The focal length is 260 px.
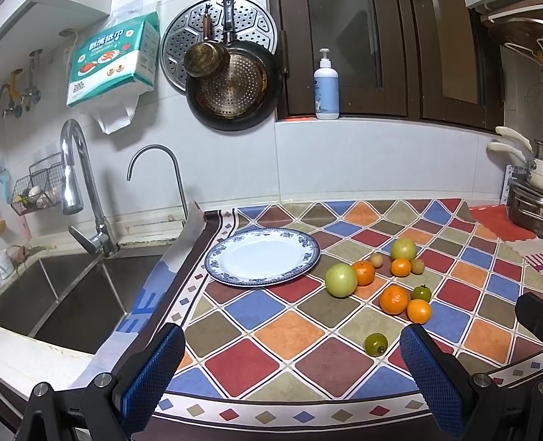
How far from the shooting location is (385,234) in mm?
544

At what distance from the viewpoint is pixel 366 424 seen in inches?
7.00

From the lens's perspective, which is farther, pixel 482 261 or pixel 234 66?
pixel 234 66

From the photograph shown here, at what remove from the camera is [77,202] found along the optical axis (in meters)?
0.390

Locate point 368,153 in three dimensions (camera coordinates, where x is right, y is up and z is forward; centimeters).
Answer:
(24.1, 17.6, 61.7)

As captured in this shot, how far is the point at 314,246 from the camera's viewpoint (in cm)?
49.8

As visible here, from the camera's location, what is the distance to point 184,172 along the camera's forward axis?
0.660 metres

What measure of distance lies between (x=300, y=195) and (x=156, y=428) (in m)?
0.592

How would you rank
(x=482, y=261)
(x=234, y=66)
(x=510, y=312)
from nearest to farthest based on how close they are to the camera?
(x=510, y=312) → (x=482, y=261) → (x=234, y=66)

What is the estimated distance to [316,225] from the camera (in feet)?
2.042

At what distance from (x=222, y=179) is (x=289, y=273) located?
0.344 meters

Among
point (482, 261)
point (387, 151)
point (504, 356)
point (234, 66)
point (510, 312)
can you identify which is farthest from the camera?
point (387, 151)

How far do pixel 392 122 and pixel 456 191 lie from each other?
29.1cm

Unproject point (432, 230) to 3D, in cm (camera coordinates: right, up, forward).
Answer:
(38.4, -1.6, 54.0)

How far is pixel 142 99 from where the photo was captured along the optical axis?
58.2 cm

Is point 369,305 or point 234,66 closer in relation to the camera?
point 369,305

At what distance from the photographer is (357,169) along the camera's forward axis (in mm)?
635

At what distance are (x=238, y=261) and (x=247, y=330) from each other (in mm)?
184

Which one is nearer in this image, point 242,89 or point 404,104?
point 242,89

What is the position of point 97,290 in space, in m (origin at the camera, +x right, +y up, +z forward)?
(-0.399, -0.145, 0.482)

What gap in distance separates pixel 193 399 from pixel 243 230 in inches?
17.52

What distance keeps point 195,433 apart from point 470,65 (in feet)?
3.479

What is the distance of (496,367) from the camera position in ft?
0.614
